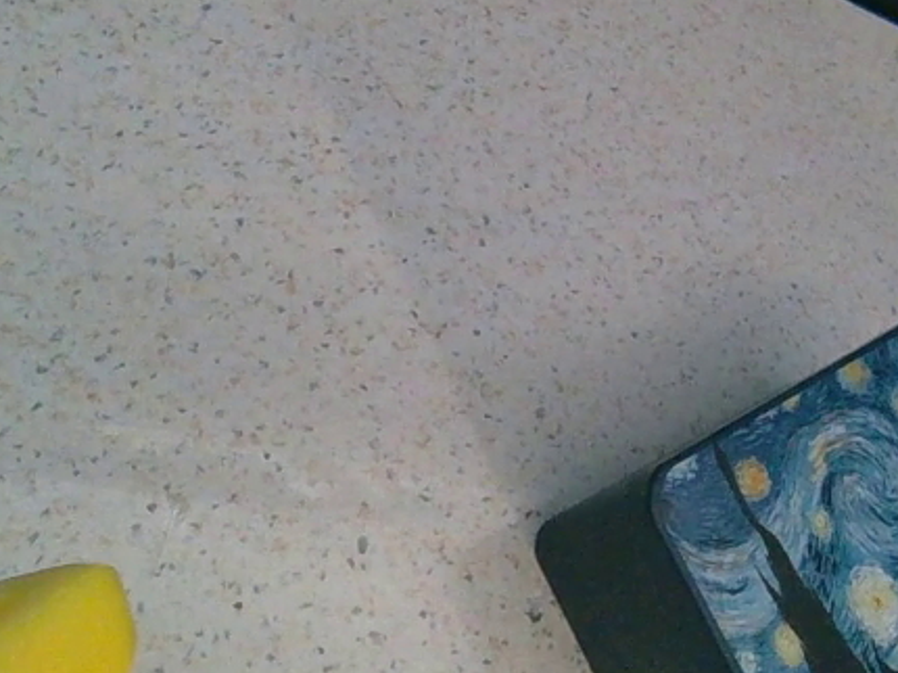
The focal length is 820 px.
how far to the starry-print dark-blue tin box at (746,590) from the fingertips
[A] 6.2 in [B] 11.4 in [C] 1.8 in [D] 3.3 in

[A] 6.2 in

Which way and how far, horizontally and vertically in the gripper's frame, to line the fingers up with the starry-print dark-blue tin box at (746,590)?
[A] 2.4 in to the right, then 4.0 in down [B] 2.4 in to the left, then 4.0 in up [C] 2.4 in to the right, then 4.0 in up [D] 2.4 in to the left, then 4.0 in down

[A] 2.4 in to the right, then 4.0 in down

